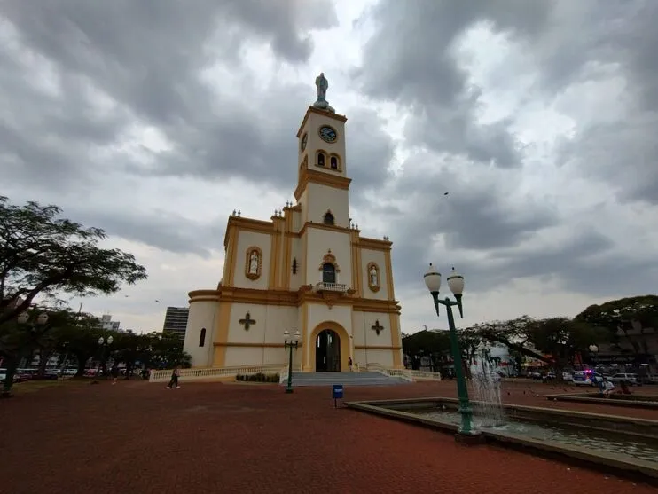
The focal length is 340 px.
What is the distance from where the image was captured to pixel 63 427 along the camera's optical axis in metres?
7.93

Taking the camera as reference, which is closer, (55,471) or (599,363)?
(55,471)

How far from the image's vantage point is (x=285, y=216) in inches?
1236

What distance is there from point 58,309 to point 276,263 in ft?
58.3

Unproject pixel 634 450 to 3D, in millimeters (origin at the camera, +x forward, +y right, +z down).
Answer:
(6211, 5602, 3740)

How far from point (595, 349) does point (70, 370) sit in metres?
74.3

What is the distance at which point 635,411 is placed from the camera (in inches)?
420

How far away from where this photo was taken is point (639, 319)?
42.6 metres

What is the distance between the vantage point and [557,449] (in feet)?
17.1

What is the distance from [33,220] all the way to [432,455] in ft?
54.2

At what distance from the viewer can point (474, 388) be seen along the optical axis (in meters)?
21.1

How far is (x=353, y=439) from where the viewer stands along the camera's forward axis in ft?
22.5

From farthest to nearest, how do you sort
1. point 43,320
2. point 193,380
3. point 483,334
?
point 483,334, point 193,380, point 43,320

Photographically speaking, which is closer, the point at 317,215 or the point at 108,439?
the point at 108,439

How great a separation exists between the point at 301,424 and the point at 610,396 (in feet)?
46.7

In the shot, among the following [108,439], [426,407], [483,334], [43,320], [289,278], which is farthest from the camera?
[483,334]

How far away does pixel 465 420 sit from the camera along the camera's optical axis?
646 cm

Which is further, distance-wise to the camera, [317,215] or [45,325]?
[317,215]

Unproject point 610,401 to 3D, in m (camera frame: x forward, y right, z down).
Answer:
(12.66, 10.52, 5.77)

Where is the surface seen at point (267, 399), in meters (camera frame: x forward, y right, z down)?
(13.58, -2.47, 6.11)

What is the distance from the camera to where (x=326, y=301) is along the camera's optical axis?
89.4 feet

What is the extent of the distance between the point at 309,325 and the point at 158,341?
2251 centimetres

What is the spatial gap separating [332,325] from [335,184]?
13371mm
